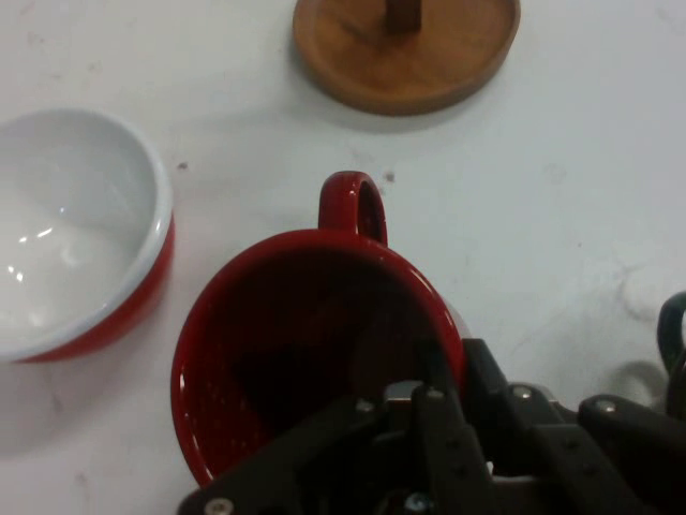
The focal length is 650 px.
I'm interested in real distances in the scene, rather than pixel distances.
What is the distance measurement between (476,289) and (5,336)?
0.256 m

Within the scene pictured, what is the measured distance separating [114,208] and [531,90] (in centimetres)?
26.8

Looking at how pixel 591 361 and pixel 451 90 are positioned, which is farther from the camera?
pixel 451 90

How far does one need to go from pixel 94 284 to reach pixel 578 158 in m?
0.292

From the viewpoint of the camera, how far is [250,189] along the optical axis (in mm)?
403

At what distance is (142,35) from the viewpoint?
1.565 ft

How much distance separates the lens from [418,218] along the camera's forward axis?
379 millimetres

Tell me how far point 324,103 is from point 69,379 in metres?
0.229

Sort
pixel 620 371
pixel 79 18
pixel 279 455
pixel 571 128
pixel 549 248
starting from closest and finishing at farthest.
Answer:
pixel 279 455 → pixel 620 371 → pixel 549 248 → pixel 571 128 → pixel 79 18

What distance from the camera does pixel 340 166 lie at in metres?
0.404

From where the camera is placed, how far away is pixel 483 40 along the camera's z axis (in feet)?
1.373

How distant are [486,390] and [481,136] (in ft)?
0.904

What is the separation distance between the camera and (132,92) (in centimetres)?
45.3

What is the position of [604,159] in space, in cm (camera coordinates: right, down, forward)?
(15.2, -5.7, 38.2)

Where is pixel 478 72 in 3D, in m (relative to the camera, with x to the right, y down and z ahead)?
(0.084, -0.115, 0.406)

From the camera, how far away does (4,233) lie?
1.243 feet

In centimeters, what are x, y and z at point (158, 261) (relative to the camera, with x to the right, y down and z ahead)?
(-9.0, 0.2, 31.6)

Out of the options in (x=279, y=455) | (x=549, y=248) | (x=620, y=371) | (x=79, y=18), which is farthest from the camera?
(x=79, y=18)

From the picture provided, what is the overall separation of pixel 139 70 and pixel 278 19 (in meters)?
0.105

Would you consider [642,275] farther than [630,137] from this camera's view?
No

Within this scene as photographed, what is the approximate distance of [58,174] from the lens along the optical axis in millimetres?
379

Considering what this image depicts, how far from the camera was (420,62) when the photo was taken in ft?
1.364
